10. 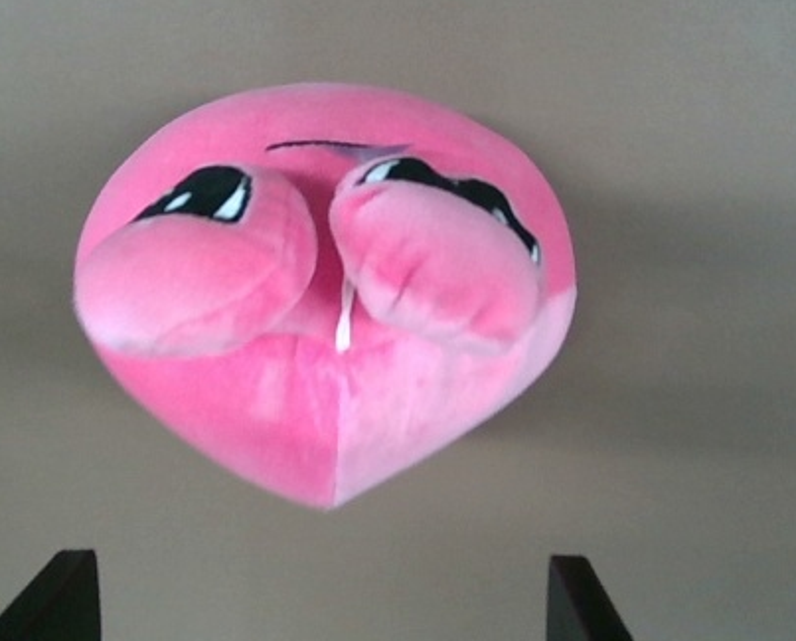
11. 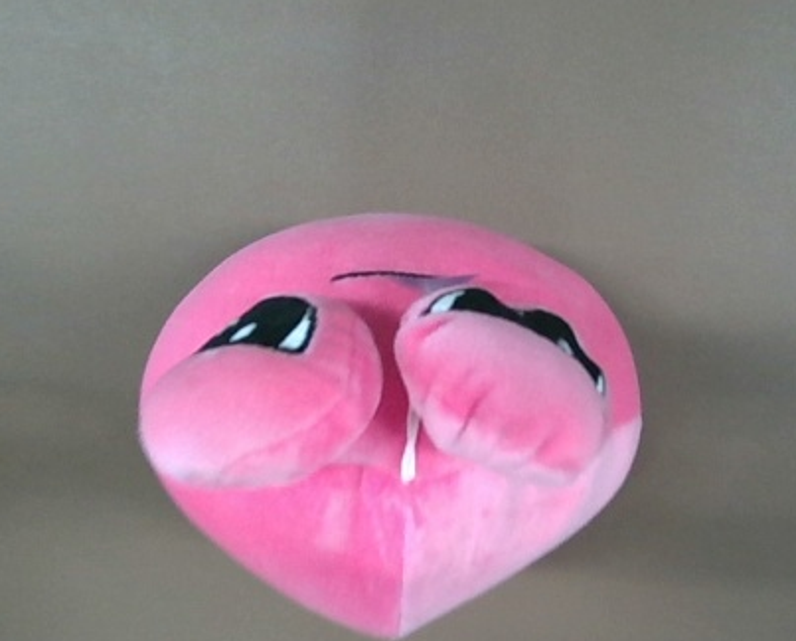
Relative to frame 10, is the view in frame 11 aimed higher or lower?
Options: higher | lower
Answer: higher
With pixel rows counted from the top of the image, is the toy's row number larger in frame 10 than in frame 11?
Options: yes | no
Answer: no
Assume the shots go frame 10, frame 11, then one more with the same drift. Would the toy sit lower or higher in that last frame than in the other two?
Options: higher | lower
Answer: lower
